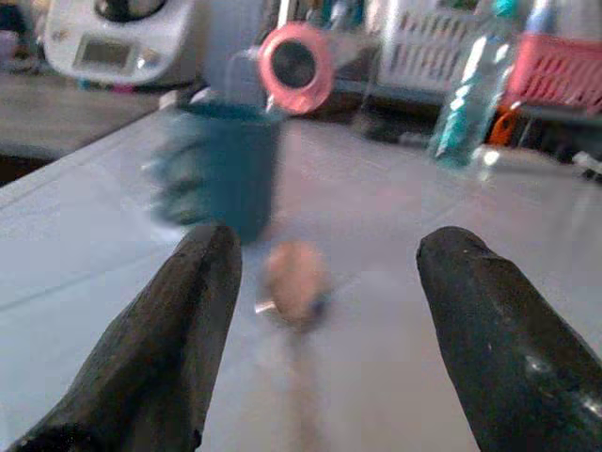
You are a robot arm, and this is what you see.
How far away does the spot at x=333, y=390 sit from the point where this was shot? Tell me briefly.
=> The spot at x=333, y=390 sits 16.1 centimeters from the camera.
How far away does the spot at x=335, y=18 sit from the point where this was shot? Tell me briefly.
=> The spot at x=335, y=18 sits 73.4 centimeters from the camera.
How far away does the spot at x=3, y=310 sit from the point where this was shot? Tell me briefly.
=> The spot at x=3, y=310 sits 18.7 centimeters from the camera.
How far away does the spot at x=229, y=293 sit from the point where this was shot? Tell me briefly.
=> The spot at x=229, y=293 sits 8.8 centimeters from the camera.
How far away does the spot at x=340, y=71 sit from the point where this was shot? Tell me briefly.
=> The spot at x=340, y=71 sits 71.6 centimeters from the camera.
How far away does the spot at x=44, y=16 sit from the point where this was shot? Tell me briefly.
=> The spot at x=44, y=16 sits 76.6 centimeters from the camera.
